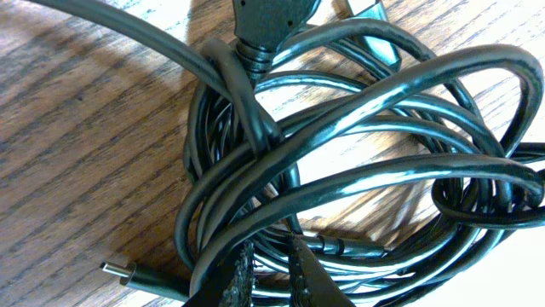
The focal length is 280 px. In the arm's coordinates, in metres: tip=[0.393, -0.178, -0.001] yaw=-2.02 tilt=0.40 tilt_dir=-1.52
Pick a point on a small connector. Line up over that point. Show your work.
Small connector: pixel (142, 278)
Where the gripper would land: (270, 252)
Error right in the image ≈ -0.042 m
Error up in the image ≈ -0.003 m
Image right, in the arm's axes = (cos(yaw), sin(yaw)) = (cos(-2.02), sin(-2.02)) = (-0.434, -0.901)
Image up, in the arm's axes = (-sin(yaw), cos(yaw)) = (0.901, -0.434)
Move = error right · image right + error up · image up = -0.042 · (-0.434, -0.901) + (-0.003) · (0.901, -0.434) = (0.016, 0.039) m
Target = tip + move = (0.393, -0.178) + (0.016, 0.039) = (0.409, -0.139) m
Distance to move = √(0.016² + 0.039²) = 0.042 m
Lined up to begin with (within 0.02 m)? 0.042 ≥ 0.02, so no
